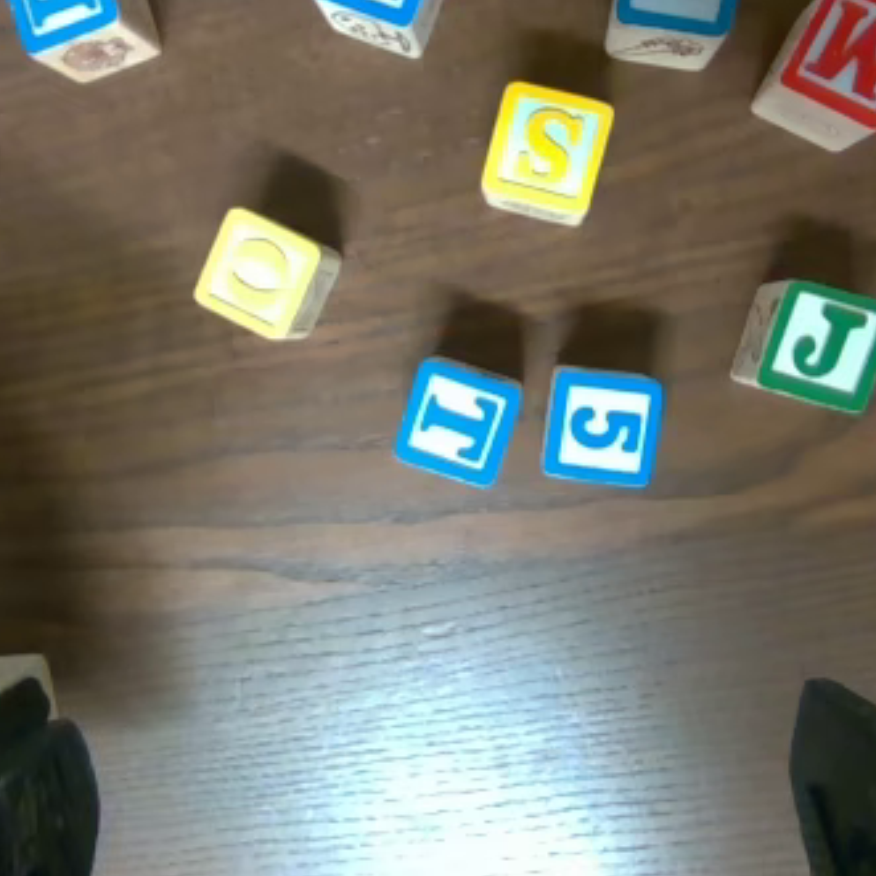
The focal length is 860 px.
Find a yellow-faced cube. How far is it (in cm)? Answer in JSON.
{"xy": [557, 123], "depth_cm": 22.8}
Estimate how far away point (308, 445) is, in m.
0.283
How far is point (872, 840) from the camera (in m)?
0.083
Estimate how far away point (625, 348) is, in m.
0.264
